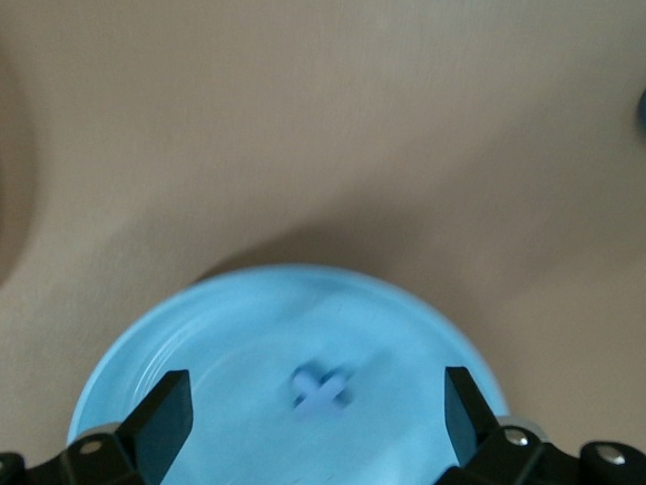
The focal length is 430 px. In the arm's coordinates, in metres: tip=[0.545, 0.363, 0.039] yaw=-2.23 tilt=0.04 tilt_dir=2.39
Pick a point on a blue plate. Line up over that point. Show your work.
Blue plate: at (315, 362)
Where the gripper would land: (322, 335)
Error right in the picture ≈ -0.004 m
Error up in the picture ≈ -0.014 m
Picture right, in the arm's axes = (cos(yaw), sin(yaw)) = (cos(-2.23), sin(-2.23)) = (-0.612, -0.790)
Picture up, in the arm's axes = (-sin(yaw), cos(yaw)) = (0.790, -0.612)
Move = error right · picture right + error up · picture up = -0.004 · (-0.612, -0.790) + (-0.014) · (0.790, -0.612) = (-0.009, 0.012) m
Target = tip + move = (0.545, 0.363) + (-0.009, 0.012) = (0.536, 0.375) m
Length of the move = √((-0.009)² + 0.012²) = 0.015 m
Already lined up (within 0.02 m)? 0.015 < 0.02, so yes
